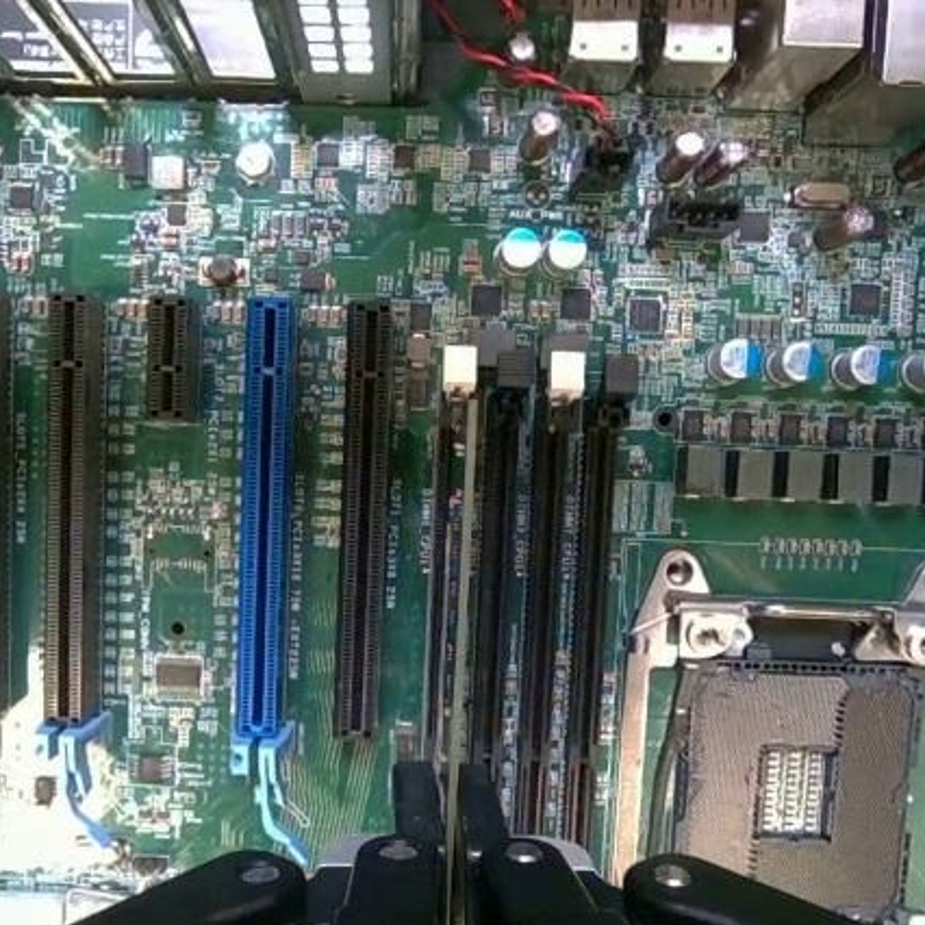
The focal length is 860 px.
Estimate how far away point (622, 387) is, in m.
0.16
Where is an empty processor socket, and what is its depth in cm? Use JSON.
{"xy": [802, 771], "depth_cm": 18.2}
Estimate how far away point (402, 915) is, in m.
0.09
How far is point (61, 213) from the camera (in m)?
0.18
